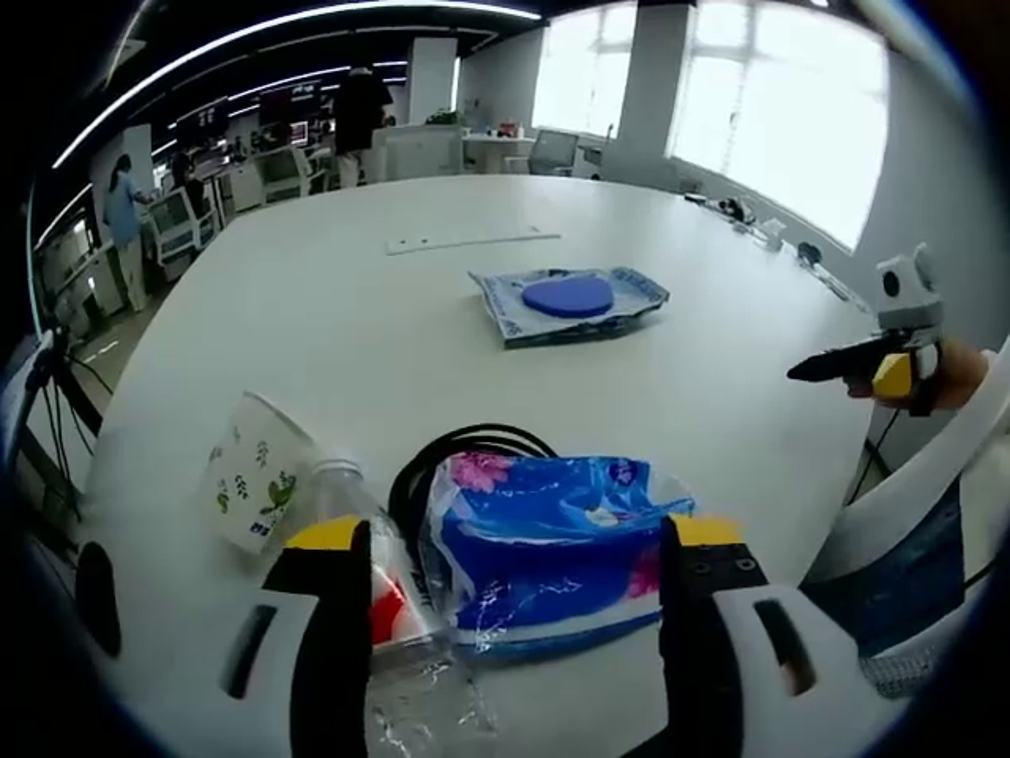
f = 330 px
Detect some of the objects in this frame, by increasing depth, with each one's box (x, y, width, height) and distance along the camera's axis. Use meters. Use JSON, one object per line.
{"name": "blue and white packet", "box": [420, 453, 276, 204], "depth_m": 0.131}
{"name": "black coiled cable", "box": [388, 423, 169, 142], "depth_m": 0.186}
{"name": "blue oval object", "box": [522, 276, 92, 43], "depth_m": 0.356}
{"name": "blue and white packet", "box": [470, 267, 199, 80], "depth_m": 0.373}
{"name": "office chair", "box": [369, 125, 93, 57], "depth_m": 1.299}
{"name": "office chair", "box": [252, 145, 73, 60], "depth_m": 1.733}
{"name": "office chair", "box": [505, 129, 74, 48], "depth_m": 2.577}

